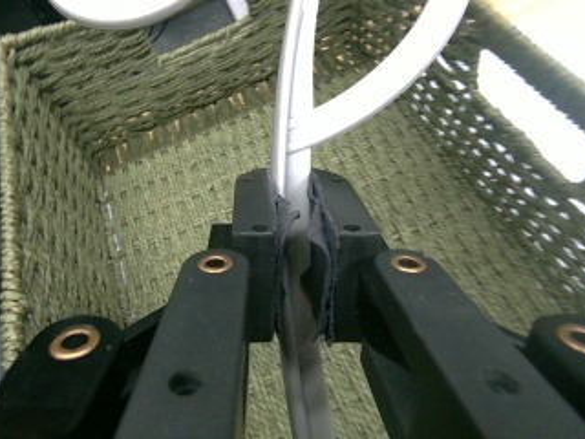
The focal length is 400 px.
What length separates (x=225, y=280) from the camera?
72mm

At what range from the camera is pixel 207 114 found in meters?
0.342

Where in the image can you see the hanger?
(291, 138)

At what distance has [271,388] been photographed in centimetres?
23.4

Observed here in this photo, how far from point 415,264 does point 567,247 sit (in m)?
0.179

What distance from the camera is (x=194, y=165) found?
0.318 meters

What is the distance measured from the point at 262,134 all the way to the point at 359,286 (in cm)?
25.5

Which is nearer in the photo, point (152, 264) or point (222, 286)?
point (222, 286)

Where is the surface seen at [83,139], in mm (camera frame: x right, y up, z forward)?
(-173, 66, 314)

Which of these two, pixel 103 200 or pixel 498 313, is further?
pixel 103 200

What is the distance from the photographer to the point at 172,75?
0.308 m

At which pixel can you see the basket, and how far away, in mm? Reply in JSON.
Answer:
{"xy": [178, 183], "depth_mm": 311}

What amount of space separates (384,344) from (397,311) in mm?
13

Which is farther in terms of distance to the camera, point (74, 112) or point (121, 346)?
point (74, 112)

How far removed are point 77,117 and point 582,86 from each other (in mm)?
318

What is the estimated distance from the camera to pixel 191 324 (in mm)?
61

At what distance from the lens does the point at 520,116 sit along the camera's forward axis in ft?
1.045

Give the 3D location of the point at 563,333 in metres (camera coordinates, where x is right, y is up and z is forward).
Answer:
(0.043, -0.018, 0.066)

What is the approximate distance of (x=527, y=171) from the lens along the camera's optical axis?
0.716 feet
